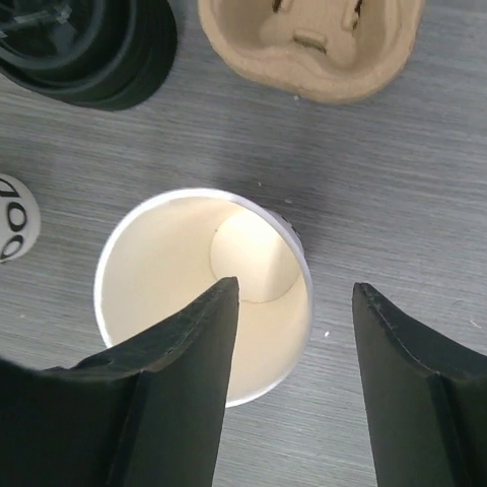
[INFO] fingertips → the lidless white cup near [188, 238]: 9 centimetres
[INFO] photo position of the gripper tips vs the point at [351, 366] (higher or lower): higher
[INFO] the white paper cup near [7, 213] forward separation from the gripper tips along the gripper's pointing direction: 9 centimetres
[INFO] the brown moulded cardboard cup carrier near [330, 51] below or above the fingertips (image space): above
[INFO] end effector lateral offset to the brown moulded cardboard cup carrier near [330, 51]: 2 centimetres to the right
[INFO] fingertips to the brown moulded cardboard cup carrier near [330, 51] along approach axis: 14 centimetres
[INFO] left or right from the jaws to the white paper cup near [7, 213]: left
